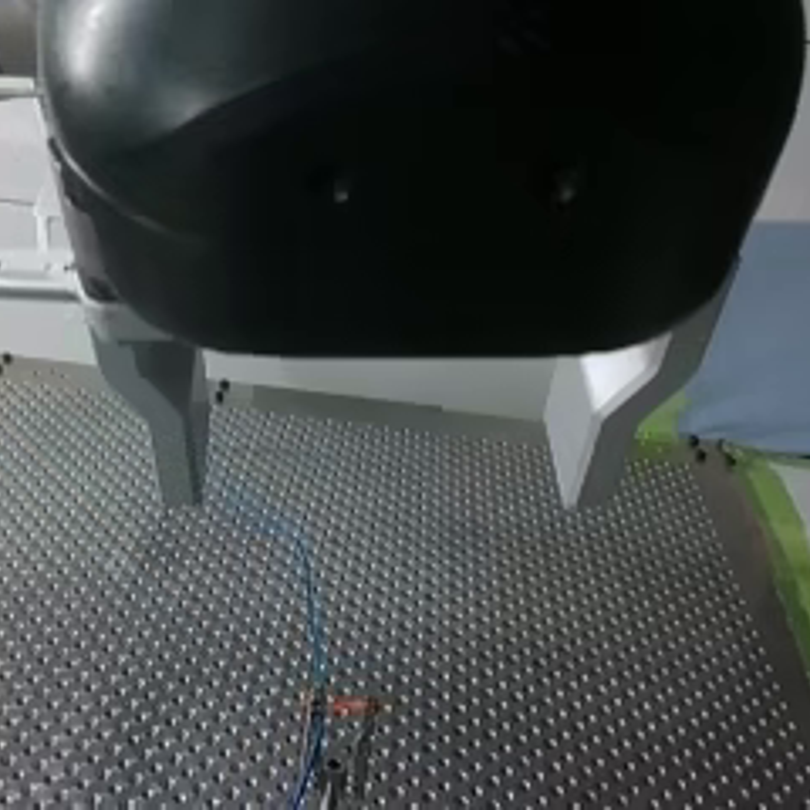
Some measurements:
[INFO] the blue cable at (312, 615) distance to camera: 31 in
